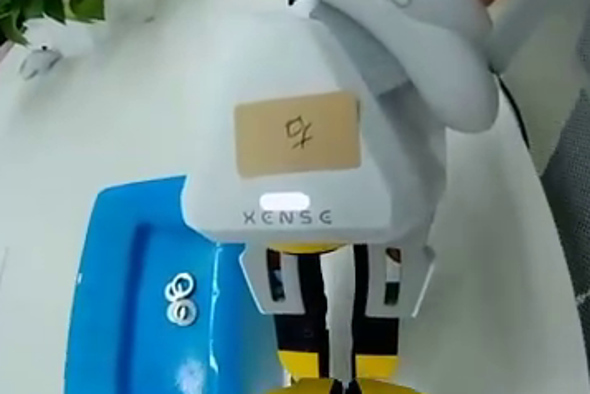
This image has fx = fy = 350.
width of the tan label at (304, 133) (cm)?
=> 1.5
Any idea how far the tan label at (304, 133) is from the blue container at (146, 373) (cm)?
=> 23.4
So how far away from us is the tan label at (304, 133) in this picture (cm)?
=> 6.7
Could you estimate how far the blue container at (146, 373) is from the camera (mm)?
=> 209
